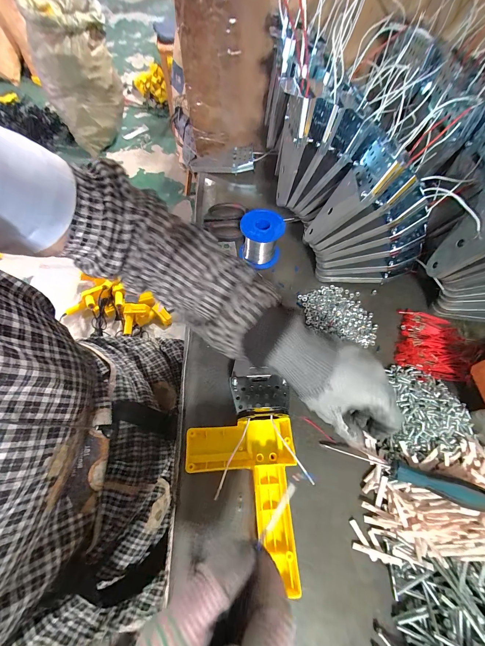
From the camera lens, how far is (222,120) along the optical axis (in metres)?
0.510

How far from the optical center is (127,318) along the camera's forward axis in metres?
1.275

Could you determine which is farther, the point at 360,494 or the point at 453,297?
the point at 453,297

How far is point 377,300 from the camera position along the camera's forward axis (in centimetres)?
40.5

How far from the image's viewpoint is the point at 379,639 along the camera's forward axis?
0.749ft

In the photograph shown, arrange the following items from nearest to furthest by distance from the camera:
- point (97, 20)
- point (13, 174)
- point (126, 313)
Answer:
point (13, 174)
point (126, 313)
point (97, 20)

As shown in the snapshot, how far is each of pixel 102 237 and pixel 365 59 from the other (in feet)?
1.443

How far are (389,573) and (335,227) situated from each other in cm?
37.2

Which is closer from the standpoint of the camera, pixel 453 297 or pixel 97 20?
pixel 453 297

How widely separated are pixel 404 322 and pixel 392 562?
0.933ft

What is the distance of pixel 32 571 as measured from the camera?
188 millimetres

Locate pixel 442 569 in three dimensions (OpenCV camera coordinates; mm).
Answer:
(187, 231, 237)

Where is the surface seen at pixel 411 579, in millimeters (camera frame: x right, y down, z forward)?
(162, 246, 243)

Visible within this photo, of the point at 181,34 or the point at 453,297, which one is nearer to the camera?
the point at 453,297

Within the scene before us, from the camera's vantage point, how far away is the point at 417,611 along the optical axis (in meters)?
0.234

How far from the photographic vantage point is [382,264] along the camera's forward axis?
0.359m

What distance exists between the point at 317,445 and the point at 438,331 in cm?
24.3

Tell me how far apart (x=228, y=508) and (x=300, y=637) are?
11.9 centimetres

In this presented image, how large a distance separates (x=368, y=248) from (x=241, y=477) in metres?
0.324

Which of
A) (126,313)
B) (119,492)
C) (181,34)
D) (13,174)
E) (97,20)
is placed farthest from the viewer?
(97,20)

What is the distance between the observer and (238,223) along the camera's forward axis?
0.453 m

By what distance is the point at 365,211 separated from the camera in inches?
11.16

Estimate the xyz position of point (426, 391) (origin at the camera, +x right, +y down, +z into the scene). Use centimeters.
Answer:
(22.9, 8.5, 31.5)
